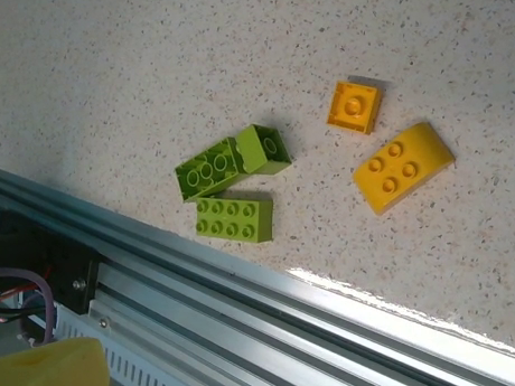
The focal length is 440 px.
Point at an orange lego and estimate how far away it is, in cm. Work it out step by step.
Pixel: (417, 154)
Endpoints: (363, 193), (439, 138)
Apparent size = √((439 − 363)² + (193 − 138)²) = 94 px
Actual size ≈ 6.0 cm
Distance = focal length × actual size / apparent size = 440 × 6.0 / 94 = 28.1 cm
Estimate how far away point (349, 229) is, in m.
0.31
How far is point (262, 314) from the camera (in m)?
0.36
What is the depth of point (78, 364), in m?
0.08
